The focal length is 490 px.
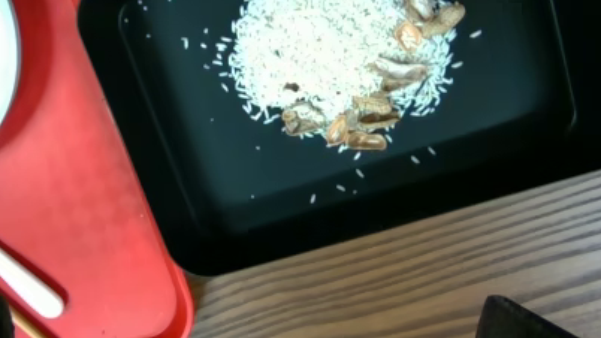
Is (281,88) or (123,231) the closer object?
(281,88)

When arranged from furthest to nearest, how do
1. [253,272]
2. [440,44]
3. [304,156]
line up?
[253,272] > [304,156] > [440,44]

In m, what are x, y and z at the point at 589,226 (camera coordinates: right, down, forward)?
(0.180, 0.035, 0.328)

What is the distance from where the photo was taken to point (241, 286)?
1.116 feet

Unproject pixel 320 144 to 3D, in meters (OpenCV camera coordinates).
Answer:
(0.012, -0.016, 0.310)

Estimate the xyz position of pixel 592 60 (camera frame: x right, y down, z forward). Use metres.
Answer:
(0.158, -0.060, 0.280)

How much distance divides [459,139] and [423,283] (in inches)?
3.92

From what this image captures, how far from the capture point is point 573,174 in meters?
0.282

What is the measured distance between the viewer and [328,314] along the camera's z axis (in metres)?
0.346

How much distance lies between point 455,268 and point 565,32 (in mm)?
159

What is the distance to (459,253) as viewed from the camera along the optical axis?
0.333 meters

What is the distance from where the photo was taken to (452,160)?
31.4 cm

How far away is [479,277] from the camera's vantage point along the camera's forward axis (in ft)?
1.109

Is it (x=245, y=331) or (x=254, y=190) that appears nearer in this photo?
(x=254, y=190)

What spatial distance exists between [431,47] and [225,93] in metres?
0.127

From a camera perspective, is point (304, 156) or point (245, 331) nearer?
point (304, 156)

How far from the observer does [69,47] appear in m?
0.293

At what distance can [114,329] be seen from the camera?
35.0cm

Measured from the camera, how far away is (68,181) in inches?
12.52

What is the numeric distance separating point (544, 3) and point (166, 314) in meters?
0.314

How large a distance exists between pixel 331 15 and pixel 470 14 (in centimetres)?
8.0

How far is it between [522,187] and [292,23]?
0.160 meters

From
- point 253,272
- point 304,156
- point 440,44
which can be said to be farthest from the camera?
point 253,272
